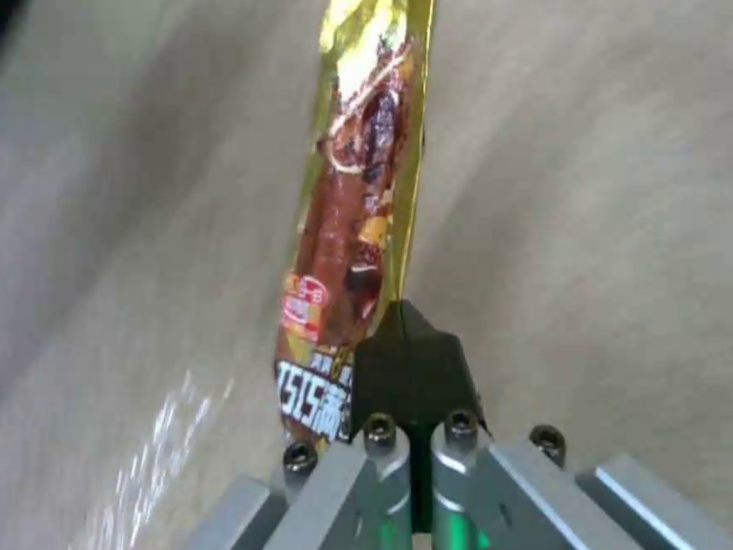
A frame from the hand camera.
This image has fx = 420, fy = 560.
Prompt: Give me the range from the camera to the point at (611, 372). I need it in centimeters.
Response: approx. 22.4 centimeters

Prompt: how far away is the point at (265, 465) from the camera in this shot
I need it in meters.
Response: approx. 0.259 meters

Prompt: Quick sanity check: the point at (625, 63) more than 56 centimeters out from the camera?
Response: no

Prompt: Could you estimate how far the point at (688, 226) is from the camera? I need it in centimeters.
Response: approx. 23.7 centimeters

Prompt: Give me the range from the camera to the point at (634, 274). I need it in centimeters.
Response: approx. 23.7 centimeters

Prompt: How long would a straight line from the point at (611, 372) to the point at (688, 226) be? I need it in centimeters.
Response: approx. 8.3 centimeters

